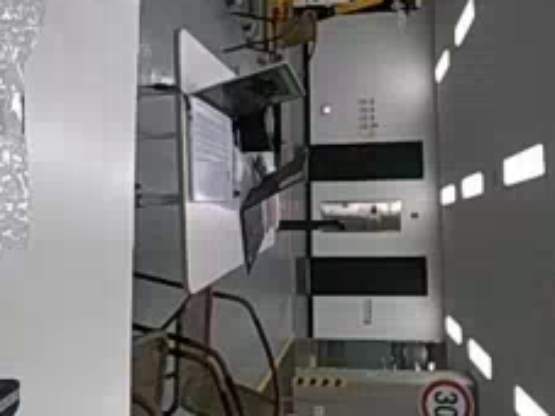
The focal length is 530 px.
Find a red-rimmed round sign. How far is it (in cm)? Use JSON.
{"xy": [446, 400], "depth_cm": 444.6}
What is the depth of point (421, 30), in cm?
740.9
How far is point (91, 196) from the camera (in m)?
0.534
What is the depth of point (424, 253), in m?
7.515
